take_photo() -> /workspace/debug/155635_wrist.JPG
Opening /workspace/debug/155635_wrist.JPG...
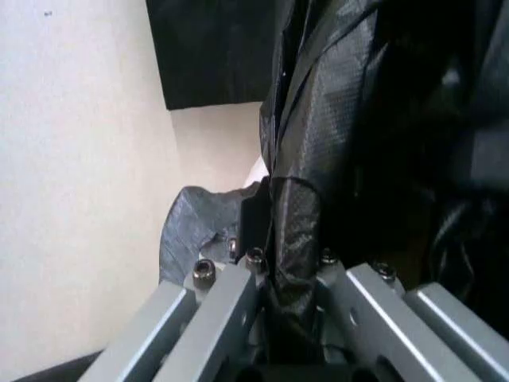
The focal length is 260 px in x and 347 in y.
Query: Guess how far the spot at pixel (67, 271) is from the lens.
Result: 41.9 cm.
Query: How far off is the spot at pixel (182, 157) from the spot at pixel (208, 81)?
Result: 10.9 cm.
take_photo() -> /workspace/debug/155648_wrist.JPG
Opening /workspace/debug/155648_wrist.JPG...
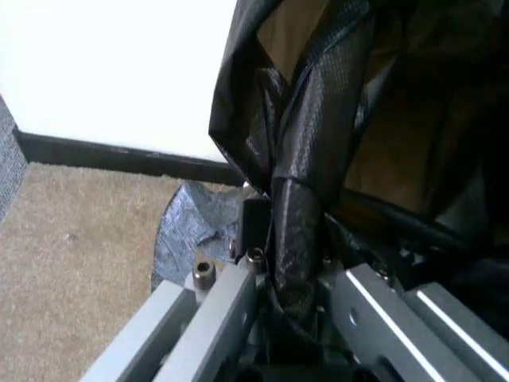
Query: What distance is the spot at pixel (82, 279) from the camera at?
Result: 44.2 cm.
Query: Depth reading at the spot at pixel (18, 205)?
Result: 47.6 cm.
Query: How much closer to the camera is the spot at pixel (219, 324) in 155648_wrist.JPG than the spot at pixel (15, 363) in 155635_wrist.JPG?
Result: 39.8 cm.
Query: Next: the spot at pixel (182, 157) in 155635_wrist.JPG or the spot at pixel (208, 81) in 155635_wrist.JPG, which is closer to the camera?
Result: The spot at pixel (208, 81) in 155635_wrist.JPG.
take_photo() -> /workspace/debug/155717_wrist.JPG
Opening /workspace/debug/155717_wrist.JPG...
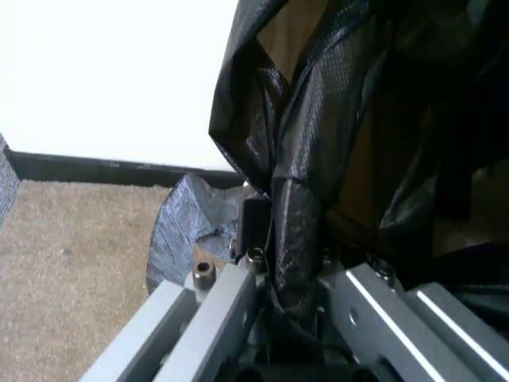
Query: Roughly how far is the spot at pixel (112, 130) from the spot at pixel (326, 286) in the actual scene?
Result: 50.6 cm.
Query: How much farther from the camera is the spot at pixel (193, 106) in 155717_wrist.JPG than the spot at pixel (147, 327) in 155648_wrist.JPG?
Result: 39.7 cm.
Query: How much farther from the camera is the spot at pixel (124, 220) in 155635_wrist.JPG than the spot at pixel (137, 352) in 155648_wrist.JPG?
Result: 34.7 cm.
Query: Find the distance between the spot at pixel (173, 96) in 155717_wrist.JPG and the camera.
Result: 45.0 cm.
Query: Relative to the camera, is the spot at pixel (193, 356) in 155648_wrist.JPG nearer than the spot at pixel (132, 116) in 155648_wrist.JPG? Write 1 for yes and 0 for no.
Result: 1
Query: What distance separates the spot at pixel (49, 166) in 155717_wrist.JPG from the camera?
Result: 51.9 cm.
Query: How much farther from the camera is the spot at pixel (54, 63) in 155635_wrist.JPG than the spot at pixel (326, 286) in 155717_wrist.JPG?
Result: 21.0 cm.
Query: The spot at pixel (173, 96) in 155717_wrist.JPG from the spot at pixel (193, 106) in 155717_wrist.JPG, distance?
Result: 3.6 cm.
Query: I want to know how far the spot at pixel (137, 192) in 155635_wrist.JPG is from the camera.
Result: 39.7 cm.
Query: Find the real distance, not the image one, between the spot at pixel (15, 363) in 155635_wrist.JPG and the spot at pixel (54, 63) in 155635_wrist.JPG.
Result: 43.3 cm.
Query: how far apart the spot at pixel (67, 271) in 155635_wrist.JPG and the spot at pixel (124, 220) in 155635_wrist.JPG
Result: 12.0 cm.
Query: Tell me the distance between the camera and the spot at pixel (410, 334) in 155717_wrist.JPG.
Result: 6.3 cm.
